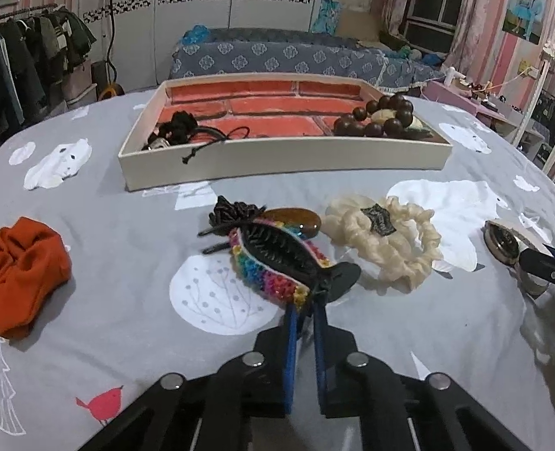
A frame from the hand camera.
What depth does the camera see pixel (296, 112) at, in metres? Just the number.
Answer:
0.330
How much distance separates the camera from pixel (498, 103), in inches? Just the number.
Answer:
52.8
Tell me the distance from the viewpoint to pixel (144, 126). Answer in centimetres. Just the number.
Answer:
25.0
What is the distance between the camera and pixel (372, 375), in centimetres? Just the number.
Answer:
6.0
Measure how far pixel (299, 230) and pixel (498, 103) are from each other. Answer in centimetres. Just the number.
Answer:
222.8
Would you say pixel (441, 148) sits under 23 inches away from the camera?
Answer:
yes
